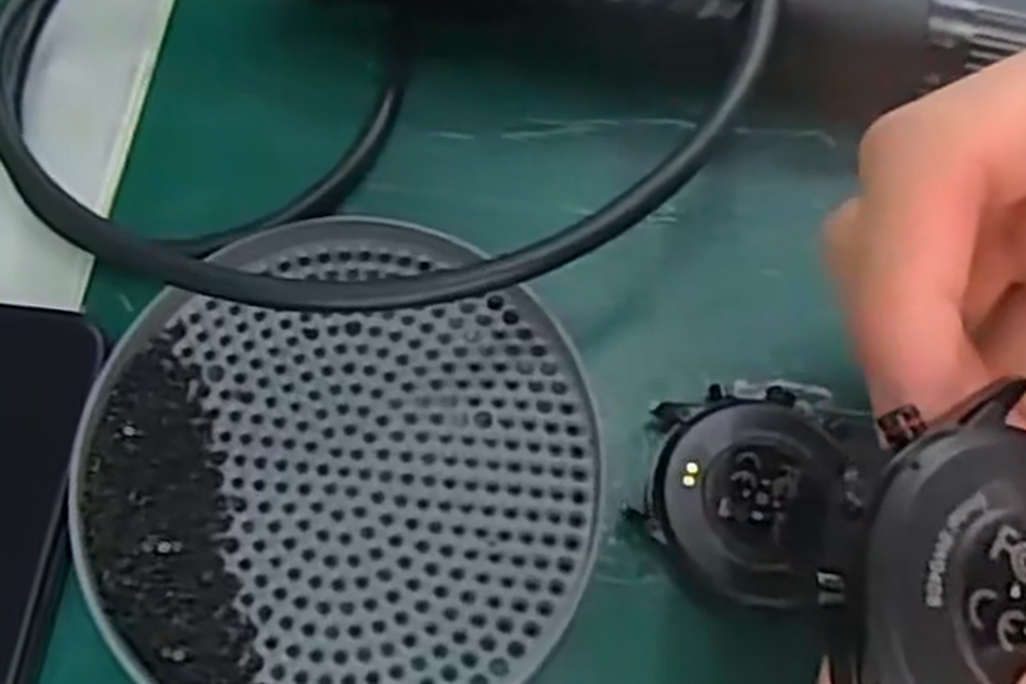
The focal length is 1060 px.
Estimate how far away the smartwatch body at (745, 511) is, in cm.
22.8
